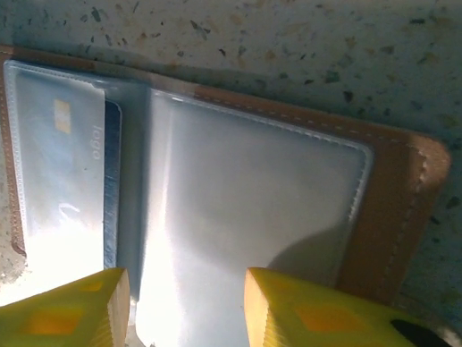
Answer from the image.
the card holder near (238,182) lateral position vs fingertips (centimeters; positive means right) = +1.3
the card holder near (238,182) forward separation from the gripper tips along the gripper's axis (centimeters) = 0.9
